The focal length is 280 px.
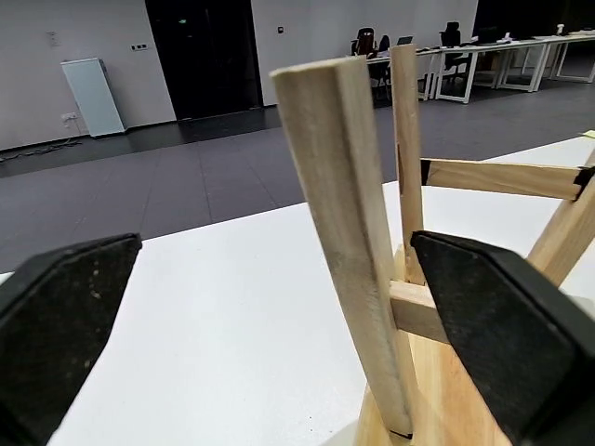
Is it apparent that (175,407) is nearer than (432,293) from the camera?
No

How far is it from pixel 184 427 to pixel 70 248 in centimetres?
22.4

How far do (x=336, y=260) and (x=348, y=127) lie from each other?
46mm

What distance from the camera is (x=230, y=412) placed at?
234 millimetres

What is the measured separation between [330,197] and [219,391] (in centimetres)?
23.6

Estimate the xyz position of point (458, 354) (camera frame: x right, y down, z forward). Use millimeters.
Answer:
(44, 32, 75)

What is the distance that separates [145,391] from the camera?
25.8 cm

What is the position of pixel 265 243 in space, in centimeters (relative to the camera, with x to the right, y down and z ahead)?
(-5.0, 1.4, 46.0)

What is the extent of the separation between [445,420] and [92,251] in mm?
241

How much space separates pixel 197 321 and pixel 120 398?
9.9 cm

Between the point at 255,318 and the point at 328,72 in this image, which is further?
the point at 255,318

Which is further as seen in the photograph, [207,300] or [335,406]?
[207,300]

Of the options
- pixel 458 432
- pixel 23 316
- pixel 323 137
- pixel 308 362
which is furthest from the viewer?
pixel 308 362

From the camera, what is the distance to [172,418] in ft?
0.77

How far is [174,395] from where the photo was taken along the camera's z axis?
0.25 meters

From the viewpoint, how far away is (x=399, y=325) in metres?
0.12

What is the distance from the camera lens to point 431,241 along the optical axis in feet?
0.28

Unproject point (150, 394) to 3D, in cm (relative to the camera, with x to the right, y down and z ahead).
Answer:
(-13.1, 14.4, 25.5)

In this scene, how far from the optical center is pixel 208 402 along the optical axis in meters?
0.24

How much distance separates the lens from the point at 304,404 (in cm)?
23.4

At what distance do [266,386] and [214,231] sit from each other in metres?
0.32

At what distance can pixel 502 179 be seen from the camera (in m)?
0.19

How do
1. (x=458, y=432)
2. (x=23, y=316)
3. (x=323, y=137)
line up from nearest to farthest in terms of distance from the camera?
(x=23, y=316)
(x=323, y=137)
(x=458, y=432)
